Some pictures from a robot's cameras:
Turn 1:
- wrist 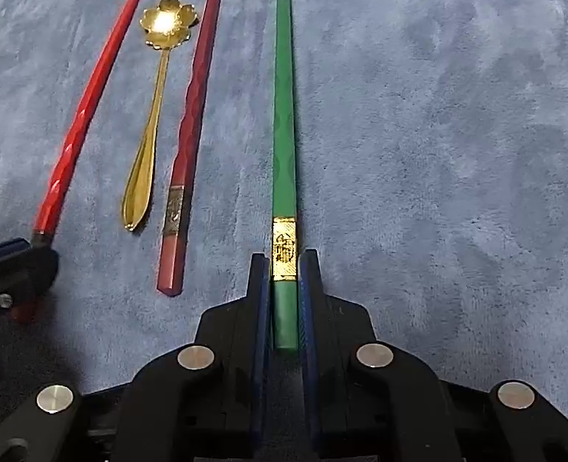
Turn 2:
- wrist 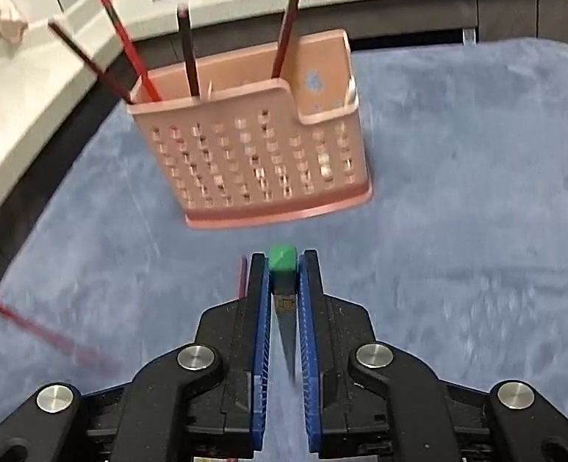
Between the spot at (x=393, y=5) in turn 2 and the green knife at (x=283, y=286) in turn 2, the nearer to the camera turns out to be the green knife at (x=283, y=286) in turn 2.
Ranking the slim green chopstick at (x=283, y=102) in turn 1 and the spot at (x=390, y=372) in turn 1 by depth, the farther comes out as the slim green chopstick at (x=283, y=102) in turn 1.
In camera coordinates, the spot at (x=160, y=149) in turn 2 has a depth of 15 inches.
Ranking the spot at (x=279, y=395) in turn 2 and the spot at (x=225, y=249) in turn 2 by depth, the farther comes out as the spot at (x=225, y=249) in turn 2.
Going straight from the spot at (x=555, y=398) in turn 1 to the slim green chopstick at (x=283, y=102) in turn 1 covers 6 inches.
